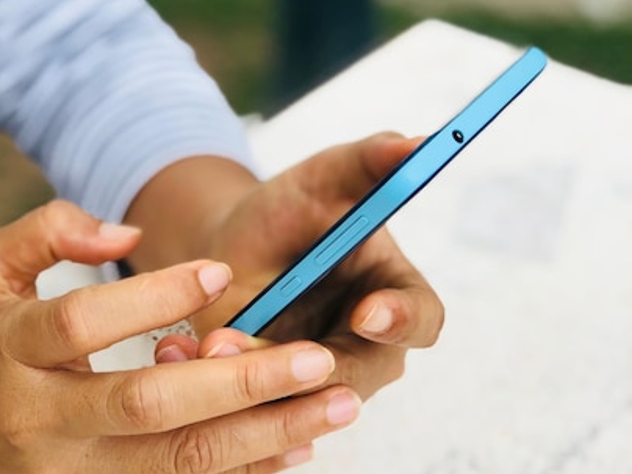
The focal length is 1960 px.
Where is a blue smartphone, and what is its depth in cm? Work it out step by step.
Position in the image: (390, 194)
Edges: (240, 329), (543, 53)
Size in pixels = √((543 - 240)² + (329 - 53)²) = 410 px
Actual size ≈ 13.2 cm
Depth = focal length × actual size / size in pixels = 1960 × 13.2 / 410 = 63.1 cm
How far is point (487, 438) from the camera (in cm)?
76.4
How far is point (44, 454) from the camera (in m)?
0.691
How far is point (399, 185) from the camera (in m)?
0.624
